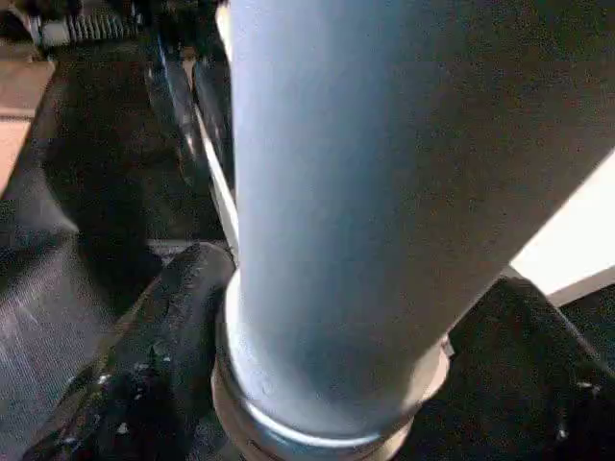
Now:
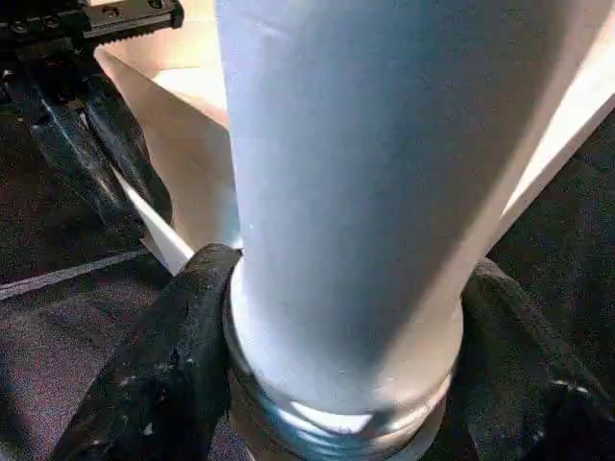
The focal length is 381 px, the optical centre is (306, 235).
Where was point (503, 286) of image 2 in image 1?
on the gripper
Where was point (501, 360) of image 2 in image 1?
on the gripper
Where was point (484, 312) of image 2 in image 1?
on the gripper
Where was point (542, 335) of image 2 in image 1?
on the gripper
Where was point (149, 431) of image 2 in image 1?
on the gripper
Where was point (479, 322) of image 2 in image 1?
on the gripper
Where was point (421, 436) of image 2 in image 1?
on the gripper
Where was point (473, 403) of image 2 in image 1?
on the gripper
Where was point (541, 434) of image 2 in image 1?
on the gripper
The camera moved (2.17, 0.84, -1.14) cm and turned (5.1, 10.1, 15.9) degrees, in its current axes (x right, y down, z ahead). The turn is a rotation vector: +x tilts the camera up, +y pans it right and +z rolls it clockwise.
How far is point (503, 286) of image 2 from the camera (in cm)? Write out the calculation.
Match in image 1: it moves with the camera, so can't triangulate
Depth by eye ≈ 7.9 cm
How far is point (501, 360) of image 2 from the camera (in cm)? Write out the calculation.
Match in image 1: it moves with the camera, so can't triangulate
Depth by eye ≈ 7.0 cm
